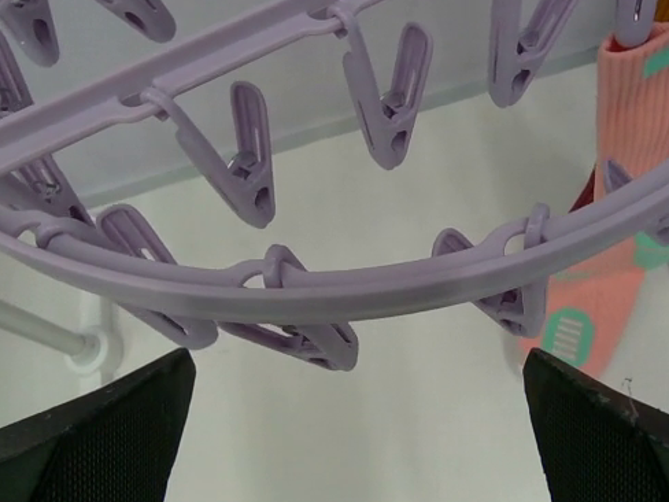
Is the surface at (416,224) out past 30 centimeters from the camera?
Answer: yes
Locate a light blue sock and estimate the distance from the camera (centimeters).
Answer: not found
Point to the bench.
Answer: not in view
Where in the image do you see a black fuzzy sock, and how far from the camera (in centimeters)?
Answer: no black fuzzy sock in this image
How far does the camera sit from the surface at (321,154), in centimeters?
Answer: about 67.4 centimeters
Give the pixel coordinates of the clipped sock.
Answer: (645,130)
